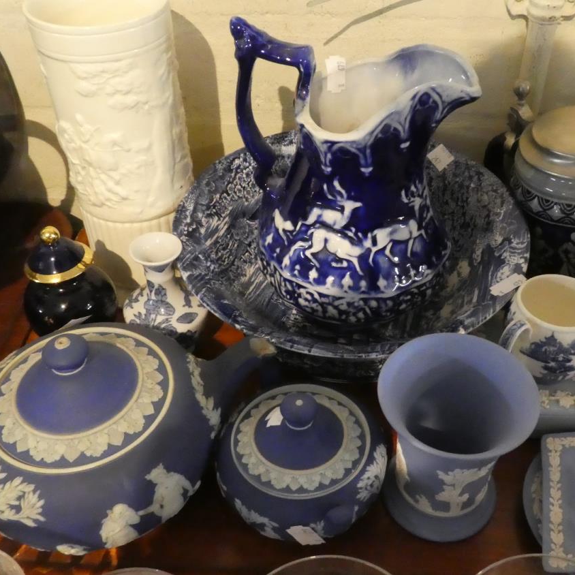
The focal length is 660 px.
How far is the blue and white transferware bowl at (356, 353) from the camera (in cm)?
65.4
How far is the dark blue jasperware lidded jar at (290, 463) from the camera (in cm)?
49.3
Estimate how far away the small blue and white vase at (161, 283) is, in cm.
64.0
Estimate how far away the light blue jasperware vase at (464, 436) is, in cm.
52.2
